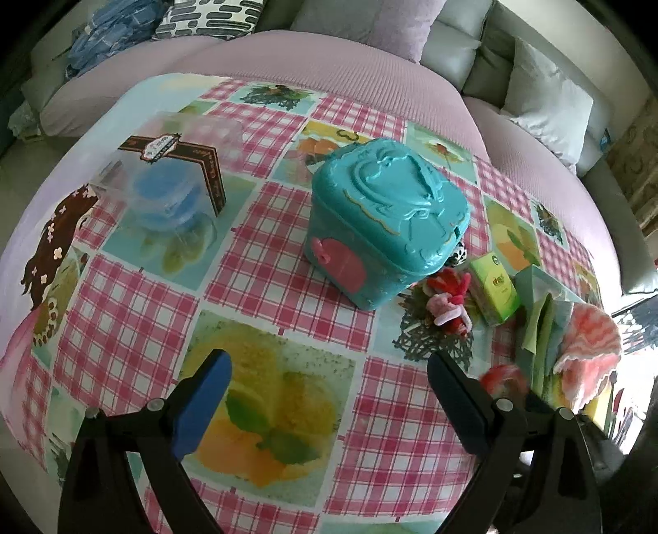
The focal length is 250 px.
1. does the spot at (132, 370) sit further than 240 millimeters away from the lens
nope
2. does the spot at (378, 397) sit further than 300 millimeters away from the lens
nope
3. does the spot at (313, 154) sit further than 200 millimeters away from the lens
yep
